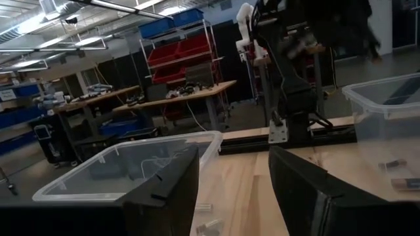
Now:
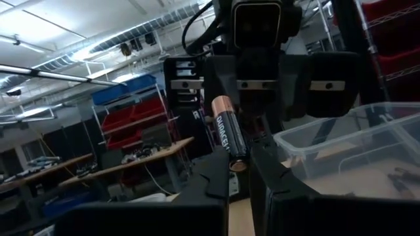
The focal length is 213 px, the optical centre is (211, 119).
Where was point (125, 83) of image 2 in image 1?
[171, 17]
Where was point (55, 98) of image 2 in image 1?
[106, 28]
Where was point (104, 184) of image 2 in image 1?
[148, 115]
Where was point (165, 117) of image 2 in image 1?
[210, 57]
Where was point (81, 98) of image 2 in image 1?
[128, 30]
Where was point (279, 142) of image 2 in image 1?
[350, 95]
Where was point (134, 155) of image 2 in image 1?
[178, 92]
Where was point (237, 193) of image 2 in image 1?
[285, 141]
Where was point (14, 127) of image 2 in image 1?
[74, 54]
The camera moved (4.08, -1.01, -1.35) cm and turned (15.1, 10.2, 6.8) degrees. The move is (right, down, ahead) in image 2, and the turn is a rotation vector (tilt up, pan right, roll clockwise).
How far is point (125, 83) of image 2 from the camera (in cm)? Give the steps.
Same point in image 1: (171, 17)
Lens distortion: small
Corrected for the turn = (171, 17) rotated by (-15.1, -10.2, -6.8) degrees = (127, 83)
Disparity in x = 127 - 125 = 2 px, too small to triangulate
Estimated depth ≈ 343.5 cm
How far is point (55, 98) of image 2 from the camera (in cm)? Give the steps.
Same point in image 1: (106, 28)
Lens distortion: small
Corrected for the turn = (106, 28) rotated by (-15.1, -10.2, -6.8) degrees = (56, 98)
Disparity in x = 56 - 55 = 1 px, too small to triangulate
Estimated depth ≈ 421.9 cm
